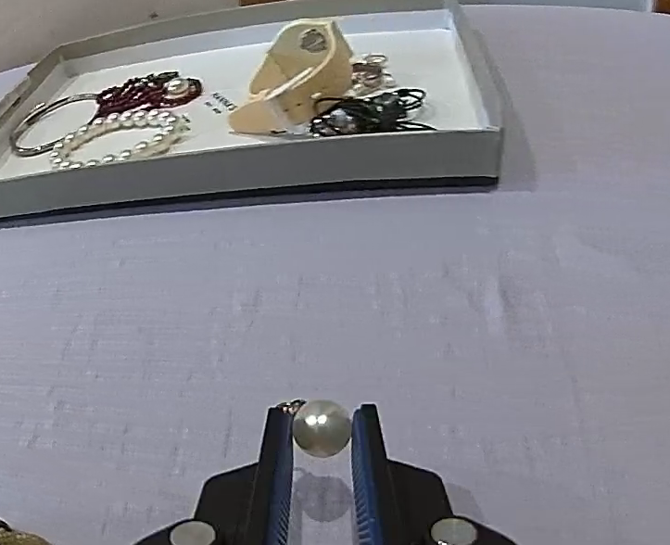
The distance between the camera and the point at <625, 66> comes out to 31.3 cm.
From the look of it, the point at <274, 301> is 20.5 cm from the camera.
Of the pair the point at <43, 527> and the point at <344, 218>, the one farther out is the point at <344, 218>.
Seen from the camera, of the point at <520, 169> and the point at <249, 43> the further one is the point at <249, 43>.
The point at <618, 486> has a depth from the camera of 13.9 cm.
